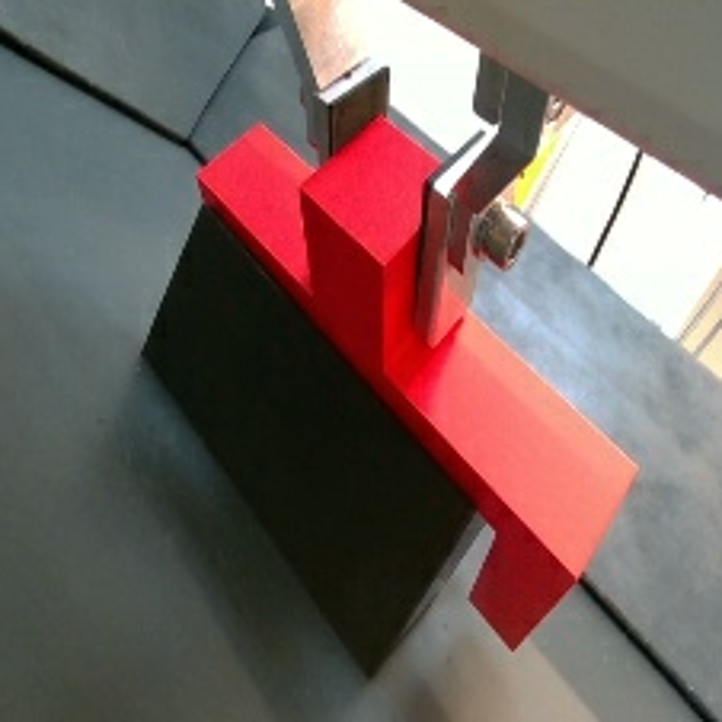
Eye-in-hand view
Looking at point [308, 148] and the black fixture at [282, 468], what sits nearer the lens is the black fixture at [282, 468].
Looking through the camera, point [643, 218] is about 143.9 centimetres away.
Comparing how far point [65, 154] and point [458, 691] are from the camera, the nearer is point [458, 691].
Between point [349, 637] and point [186, 436], the one more in the foreground is point [349, 637].
Point [196, 135] is at a depth of 50.3 centimetres.
In the real scene, point [65, 154] and the black fixture at [282, 468] are separated by 21.6 centimetres, point to point.
